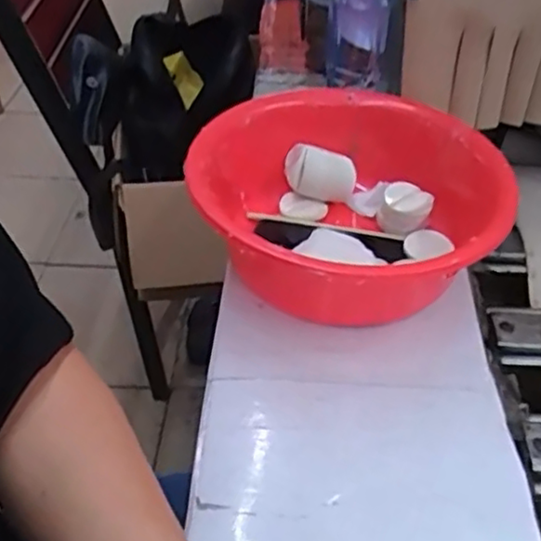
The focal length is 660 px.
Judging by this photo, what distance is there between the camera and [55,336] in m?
0.388

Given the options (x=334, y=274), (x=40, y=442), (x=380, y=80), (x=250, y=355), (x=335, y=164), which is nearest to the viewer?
(x=40, y=442)

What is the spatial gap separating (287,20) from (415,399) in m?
0.857

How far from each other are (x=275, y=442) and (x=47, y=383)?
18.7 cm

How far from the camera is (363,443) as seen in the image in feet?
1.595

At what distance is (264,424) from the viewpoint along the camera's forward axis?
19.75 inches

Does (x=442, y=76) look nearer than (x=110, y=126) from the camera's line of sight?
Yes

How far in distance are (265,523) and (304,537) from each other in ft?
0.091

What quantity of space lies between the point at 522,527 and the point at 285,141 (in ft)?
1.544

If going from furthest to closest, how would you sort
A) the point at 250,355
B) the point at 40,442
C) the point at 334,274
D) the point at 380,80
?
the point at 380,80 > the point at 250,355 > the point at 334,274 > the point at 40,442

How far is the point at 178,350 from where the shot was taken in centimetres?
169.9

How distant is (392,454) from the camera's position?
1.575 ft

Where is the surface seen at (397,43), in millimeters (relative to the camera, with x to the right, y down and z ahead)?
(142, -254, 734)

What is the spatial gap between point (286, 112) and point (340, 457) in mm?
412

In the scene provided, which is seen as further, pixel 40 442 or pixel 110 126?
pixel 110 126

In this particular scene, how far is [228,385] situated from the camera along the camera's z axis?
527 millimetres

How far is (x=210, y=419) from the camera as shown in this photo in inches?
19.94

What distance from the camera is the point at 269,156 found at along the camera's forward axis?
2.397 feet

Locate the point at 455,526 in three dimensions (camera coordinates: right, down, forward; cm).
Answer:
(12.5, 17.4, 43.9)

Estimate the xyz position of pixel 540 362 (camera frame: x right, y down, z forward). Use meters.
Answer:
(0.255, 0.086, 0.605)

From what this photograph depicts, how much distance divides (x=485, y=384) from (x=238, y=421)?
20.5 centimetres

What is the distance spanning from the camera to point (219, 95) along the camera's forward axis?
3.459 feet

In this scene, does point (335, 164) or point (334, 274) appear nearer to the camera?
point (334, 274)
